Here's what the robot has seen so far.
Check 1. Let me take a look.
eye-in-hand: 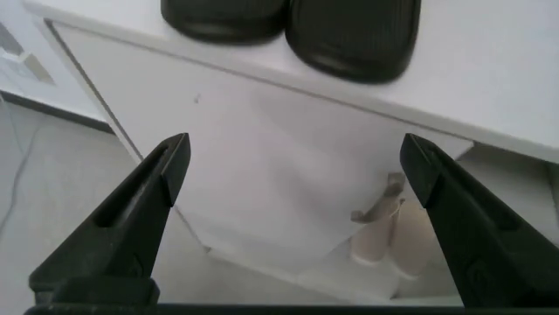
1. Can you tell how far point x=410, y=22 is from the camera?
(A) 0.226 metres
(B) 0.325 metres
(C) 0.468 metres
(A)
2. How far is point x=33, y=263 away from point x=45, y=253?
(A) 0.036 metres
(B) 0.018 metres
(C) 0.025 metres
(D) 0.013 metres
(A)
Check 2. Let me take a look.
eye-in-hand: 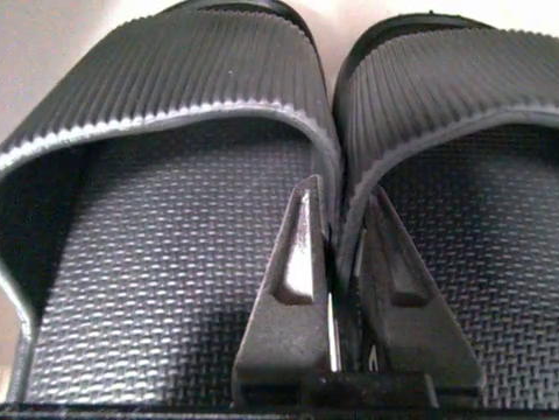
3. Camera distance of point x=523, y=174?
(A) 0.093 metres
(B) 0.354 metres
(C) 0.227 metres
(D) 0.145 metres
(C)
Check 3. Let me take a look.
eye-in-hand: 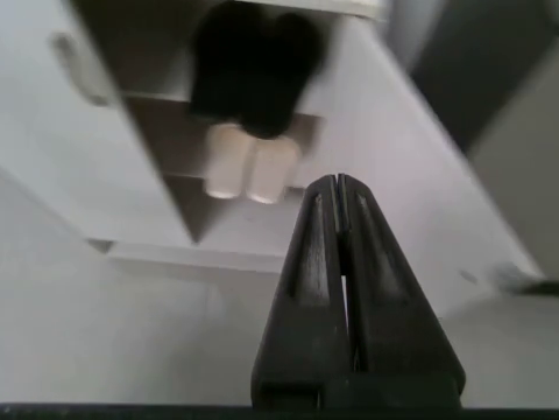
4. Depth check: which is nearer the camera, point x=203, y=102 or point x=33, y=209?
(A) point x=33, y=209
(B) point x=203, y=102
(B)
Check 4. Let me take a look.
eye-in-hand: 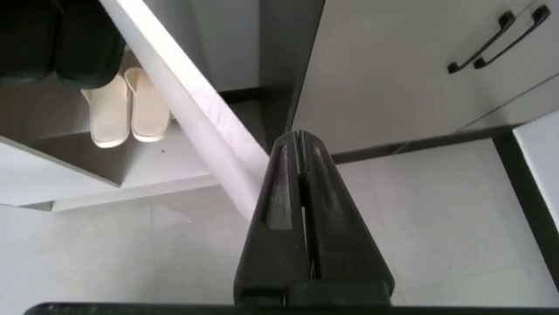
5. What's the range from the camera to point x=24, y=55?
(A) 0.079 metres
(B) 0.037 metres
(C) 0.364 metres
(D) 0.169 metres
(C)
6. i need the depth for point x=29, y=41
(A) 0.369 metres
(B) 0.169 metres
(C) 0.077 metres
(A)
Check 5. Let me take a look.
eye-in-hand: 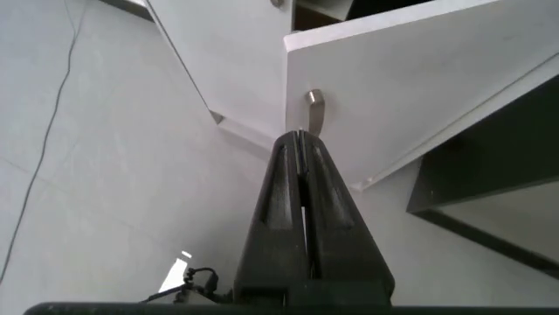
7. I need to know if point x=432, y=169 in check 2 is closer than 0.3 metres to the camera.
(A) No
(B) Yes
(B)
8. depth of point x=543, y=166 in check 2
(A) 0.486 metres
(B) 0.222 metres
(B)
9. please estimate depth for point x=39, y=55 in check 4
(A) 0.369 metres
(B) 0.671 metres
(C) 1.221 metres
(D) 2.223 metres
(A)
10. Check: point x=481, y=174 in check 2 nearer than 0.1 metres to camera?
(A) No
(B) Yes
(A)
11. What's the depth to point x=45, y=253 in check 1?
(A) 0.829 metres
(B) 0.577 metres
(A)
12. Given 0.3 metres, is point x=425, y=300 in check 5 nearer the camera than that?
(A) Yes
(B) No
(B)
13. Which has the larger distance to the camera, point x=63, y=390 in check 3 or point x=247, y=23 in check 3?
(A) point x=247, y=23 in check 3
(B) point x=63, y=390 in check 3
(B)
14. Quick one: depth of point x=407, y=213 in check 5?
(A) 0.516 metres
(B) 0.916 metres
(B)
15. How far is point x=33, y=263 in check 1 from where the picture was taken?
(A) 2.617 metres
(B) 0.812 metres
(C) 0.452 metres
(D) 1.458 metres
(B)
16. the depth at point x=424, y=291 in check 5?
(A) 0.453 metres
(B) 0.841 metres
(B)
